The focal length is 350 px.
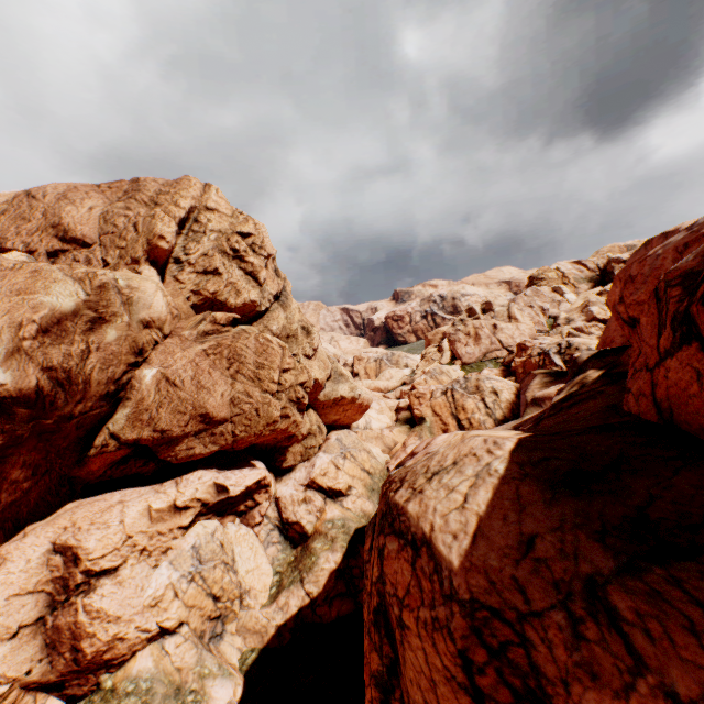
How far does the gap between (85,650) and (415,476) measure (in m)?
18.0

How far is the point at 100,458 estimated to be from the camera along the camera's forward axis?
2106cm

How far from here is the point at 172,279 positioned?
2742 cm

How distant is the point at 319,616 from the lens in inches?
893

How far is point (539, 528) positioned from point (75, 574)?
843 inches

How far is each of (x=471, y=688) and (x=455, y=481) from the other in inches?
180

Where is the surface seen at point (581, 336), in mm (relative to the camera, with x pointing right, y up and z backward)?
(29890, 2079, -45875)

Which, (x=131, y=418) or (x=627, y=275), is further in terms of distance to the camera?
(x=131, y=418)

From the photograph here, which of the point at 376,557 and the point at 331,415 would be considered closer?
the point at 376,557

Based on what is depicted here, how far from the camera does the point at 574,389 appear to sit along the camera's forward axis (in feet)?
59.8

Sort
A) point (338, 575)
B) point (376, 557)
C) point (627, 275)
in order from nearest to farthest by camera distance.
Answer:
point (376, 557)
point (627, 275)
point (338, 575)

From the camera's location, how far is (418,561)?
994 centimetres

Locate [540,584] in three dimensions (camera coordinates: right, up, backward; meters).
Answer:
(3.96, -4.88, -7.39)

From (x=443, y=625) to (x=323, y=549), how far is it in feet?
63.2

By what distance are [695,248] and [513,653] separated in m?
12.1

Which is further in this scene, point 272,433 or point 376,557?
point 272,433

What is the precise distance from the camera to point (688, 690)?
5.12m

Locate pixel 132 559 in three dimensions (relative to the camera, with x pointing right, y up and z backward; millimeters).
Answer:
(-12030, -11367, -19297)

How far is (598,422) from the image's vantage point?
13.0m

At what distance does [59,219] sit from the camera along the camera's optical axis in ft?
81.3

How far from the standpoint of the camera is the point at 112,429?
20.8m

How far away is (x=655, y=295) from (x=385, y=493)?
11.3 m

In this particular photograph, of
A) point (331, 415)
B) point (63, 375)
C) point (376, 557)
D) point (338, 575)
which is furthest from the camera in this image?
point (331, 415)
